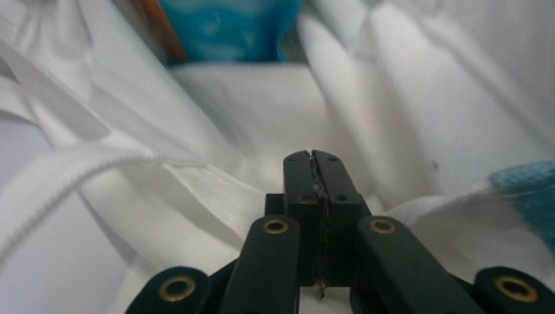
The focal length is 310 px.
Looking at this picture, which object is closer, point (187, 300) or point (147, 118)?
point (187, 300)

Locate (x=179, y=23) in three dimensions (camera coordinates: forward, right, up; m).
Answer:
(0.157, -0.050, 0.068)

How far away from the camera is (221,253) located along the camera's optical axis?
0.124 metres

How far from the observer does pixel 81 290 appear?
14.9 cm

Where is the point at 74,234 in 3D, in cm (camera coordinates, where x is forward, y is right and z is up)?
(16.6, -10.9, -4.2)

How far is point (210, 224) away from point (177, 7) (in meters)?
0.104

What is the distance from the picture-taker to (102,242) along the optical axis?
16.2cm

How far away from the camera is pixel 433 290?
5.2 cm

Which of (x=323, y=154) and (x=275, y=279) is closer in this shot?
(x=275, y=279)

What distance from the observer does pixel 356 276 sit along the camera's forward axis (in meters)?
0.076

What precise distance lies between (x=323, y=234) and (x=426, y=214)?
5.0 cm

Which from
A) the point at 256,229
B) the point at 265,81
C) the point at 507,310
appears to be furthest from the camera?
the point at 265,81

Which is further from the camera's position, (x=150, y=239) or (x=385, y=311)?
(x=150, y=239)

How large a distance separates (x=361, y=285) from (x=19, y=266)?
7.05 inches

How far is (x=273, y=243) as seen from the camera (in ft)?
0.218

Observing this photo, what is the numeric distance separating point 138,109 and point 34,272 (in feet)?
0.321

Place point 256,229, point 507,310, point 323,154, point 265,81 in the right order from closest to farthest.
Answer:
1. point 507,310
2. point 256,229
3. point 323,154
4. point 265,81

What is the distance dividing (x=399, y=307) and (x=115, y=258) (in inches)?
5.77

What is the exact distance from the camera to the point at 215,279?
6.3 centimetres

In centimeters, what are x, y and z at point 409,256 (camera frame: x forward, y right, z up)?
(6.1, 2.7, -2.0)

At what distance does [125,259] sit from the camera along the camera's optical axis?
151 mm

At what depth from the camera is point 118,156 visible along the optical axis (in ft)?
0.469

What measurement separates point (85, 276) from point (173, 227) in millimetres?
60
